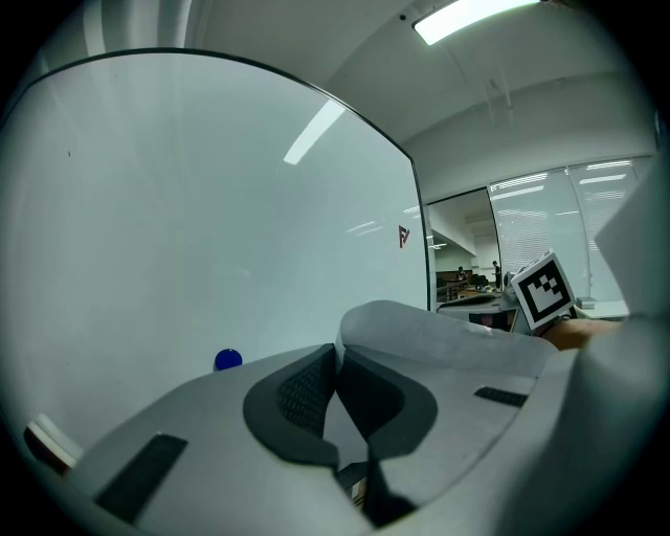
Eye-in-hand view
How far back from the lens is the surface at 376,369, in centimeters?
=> 7.2 cm
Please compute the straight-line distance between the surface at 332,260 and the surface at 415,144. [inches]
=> 121.0 in
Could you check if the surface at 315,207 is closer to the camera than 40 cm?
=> yes
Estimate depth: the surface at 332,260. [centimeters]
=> 23.7 cm
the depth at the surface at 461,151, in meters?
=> 1.589 m
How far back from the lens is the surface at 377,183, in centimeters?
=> 32.7 cm
